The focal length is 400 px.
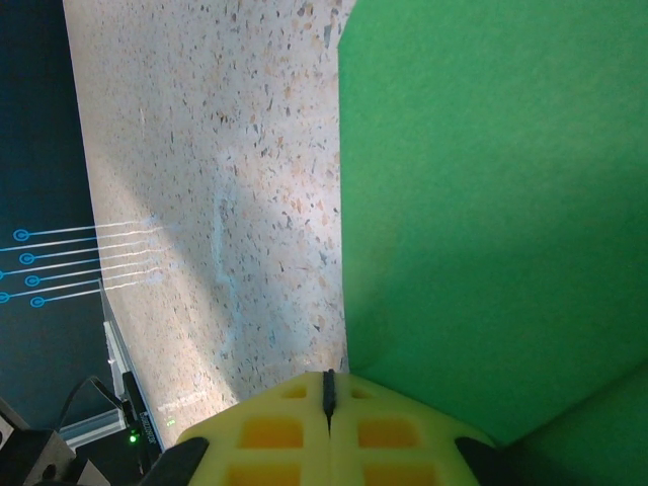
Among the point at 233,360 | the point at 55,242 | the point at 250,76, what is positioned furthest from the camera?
the point at 55,242

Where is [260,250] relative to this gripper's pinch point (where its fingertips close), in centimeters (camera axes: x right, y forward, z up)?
(-2.2, 3.5, 3.3)

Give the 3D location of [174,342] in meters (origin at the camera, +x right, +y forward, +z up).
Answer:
(-0.098, 0.256, -0.062)

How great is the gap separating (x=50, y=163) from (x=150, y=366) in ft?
1.127

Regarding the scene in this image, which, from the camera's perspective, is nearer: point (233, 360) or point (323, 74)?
point (323, 74)

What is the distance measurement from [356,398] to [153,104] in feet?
0.620

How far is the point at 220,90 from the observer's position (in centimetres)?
13.3

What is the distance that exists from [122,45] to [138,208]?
4.12 inches

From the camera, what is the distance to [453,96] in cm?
6.0

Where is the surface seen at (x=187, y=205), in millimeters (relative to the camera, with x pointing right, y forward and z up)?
(-64, 183, 20)

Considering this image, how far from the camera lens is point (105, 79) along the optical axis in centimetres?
30.6

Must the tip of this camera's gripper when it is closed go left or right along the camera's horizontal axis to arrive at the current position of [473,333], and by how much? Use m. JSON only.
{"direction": "right", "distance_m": 0.023}

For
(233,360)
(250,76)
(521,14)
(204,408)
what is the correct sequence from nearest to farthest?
1. (521,14)
2. (250,76)
3. (233,360)
4. (204,408)

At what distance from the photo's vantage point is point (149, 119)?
0.216 metres

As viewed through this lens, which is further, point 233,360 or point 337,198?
point 233,360

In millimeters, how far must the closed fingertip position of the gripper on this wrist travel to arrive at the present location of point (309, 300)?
26

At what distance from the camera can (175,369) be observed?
26.7cm

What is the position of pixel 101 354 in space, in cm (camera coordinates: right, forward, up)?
(-38.2, 67.1, -18.4)

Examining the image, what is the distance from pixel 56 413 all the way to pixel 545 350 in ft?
2.723

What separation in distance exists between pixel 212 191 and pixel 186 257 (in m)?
0.058

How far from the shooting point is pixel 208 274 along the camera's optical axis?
0.176 meters

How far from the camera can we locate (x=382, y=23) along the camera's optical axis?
0.224ft

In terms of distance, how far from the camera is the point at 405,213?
72mm

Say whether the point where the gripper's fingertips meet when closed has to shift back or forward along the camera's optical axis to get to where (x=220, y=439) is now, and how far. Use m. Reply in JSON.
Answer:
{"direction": "back", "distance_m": 0.030}

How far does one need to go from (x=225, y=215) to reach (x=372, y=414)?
99 mm

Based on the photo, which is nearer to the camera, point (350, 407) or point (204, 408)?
point (350, 407)

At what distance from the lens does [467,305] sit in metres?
0.064
